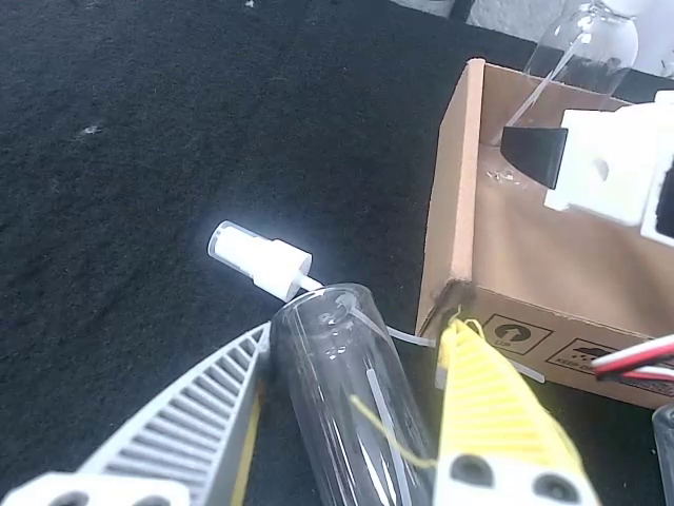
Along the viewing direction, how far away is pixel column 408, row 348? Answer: 21.6cm
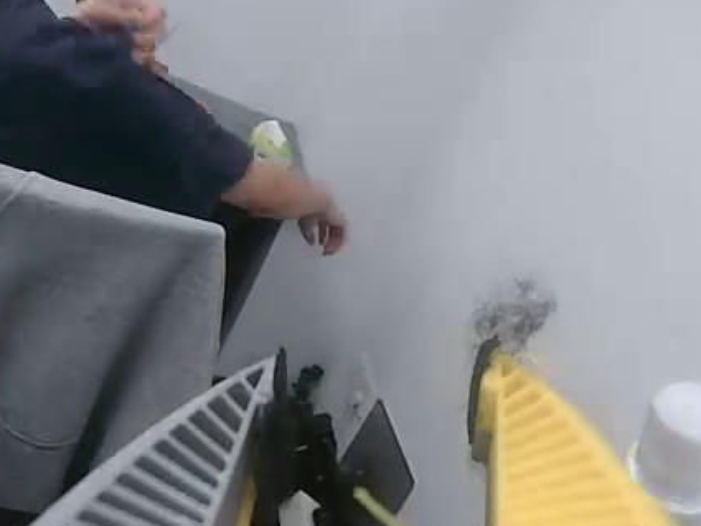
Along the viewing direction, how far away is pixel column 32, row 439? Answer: 72.7cm
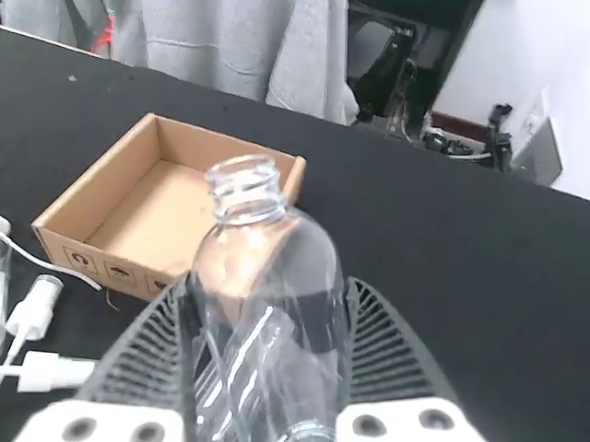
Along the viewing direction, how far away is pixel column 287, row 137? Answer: 47.5cm
